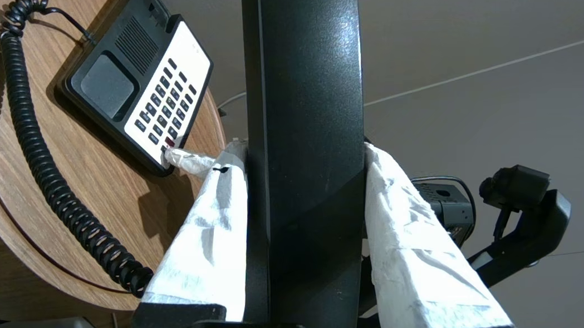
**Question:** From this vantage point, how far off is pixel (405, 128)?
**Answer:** 1.028 m

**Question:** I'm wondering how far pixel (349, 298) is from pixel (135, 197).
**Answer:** 0.343 m

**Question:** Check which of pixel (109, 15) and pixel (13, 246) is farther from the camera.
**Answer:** Pixel (109, 15)

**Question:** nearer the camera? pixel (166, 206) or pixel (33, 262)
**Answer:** Pixel (33, 262)

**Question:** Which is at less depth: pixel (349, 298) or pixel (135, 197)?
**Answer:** Pixel (349, 298)

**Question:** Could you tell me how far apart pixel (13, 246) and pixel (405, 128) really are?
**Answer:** 0.943 m

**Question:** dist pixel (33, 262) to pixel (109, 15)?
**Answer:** 0.270 m

